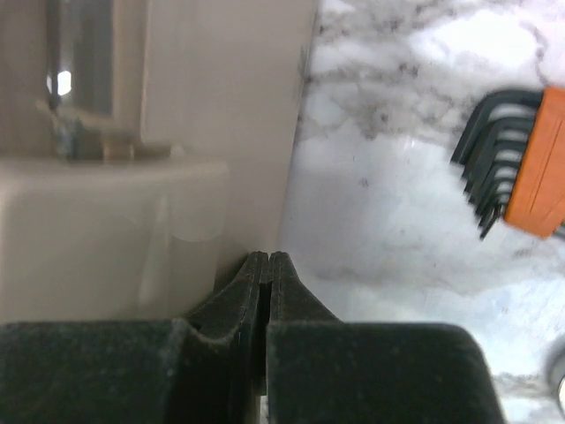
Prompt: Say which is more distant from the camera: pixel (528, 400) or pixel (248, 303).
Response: pixel (528, 400)

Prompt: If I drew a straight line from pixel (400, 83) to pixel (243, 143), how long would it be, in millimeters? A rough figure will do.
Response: 71

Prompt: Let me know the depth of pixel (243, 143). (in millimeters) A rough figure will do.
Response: 129

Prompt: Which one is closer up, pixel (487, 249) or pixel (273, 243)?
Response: pixel (487, 249)

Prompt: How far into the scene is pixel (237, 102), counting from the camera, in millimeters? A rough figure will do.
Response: 123

